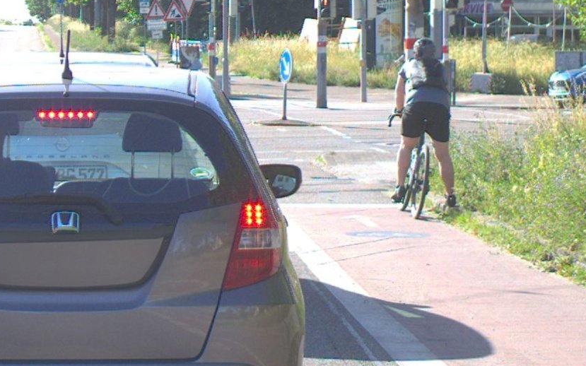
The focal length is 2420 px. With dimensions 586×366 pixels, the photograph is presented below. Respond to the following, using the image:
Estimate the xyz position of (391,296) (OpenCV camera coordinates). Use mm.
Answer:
(650, 741, 16052)

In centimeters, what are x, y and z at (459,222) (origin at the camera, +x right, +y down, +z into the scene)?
(156, 36, 2283)

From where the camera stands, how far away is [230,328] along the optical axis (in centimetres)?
813

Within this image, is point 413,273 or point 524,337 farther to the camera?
point 413,273

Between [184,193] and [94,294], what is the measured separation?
1.47 metres

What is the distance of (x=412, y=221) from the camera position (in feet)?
74.7

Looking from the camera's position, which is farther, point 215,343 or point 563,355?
point 563,355

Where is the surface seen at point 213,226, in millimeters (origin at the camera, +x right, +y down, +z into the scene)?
(-264, 144, 8082)

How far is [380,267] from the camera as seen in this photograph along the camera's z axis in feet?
59.1

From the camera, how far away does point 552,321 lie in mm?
14696

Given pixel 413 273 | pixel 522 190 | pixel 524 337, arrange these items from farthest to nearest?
1. pixel 522 190
2. pixel 413 273
3. pixel 524 337

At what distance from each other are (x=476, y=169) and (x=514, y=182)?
3130 millimetres

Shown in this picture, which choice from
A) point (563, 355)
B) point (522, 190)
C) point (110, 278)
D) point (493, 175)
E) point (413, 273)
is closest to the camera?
point (110, 278)

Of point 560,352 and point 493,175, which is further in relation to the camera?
point 493,175

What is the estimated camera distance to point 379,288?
1645 cm

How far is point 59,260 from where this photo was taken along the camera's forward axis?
8.10 metres

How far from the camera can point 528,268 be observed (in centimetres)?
1826

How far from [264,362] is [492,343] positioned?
17.7 feet

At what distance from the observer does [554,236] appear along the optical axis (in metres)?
18.7

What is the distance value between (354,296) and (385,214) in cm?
761

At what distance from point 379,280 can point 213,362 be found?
8.83 metres

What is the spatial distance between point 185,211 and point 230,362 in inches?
60.6

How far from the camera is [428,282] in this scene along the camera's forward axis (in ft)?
55.7
